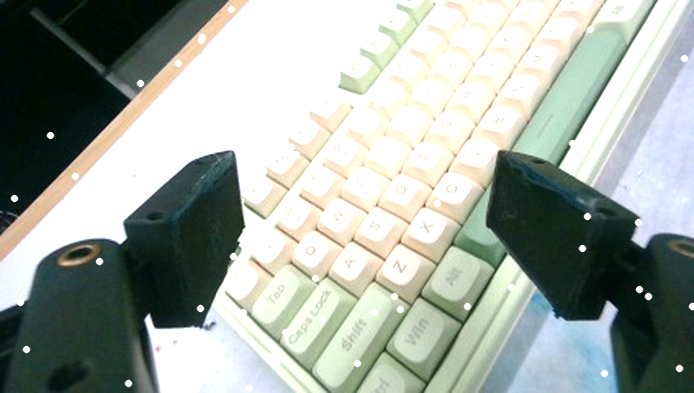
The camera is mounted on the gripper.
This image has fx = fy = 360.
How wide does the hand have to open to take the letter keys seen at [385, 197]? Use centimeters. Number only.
1.5
